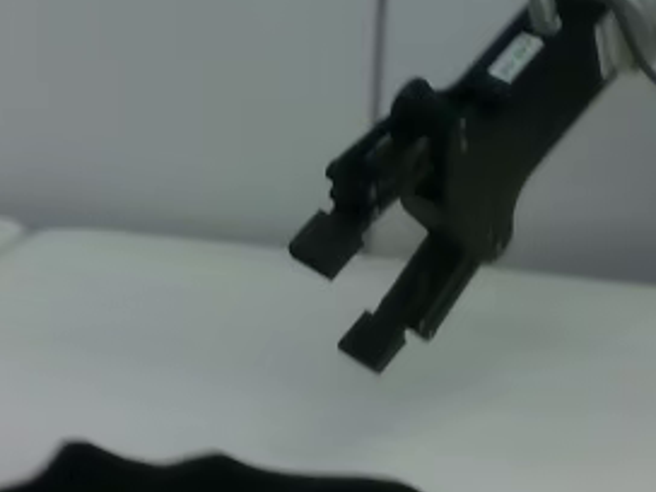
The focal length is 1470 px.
<question>Give me the range from the camera to pixel (x=488, y=396). Measure in inches. Digits only.</question>
<answer>25.3</answer>
<question>Give me the range from the camera to pixel (x=418, y=15). Measure in inches. Digits only.</question>
<answer>32.0</answer>
<question>Give me the range from the camera to pixel (x=18, y=307). Measure in inches. Digits only.</question>
<answer>28.4</answer>
<question>Give me the range from the camera to pixel (x=198, y=75). Measure in inches. Digits only.</question>
<answer>33.2</answer>
<question>Give me the range from the camera to pixel (x=548, y=276). Measure in inches. Digits only.</question>
<answer>31.8</answer>
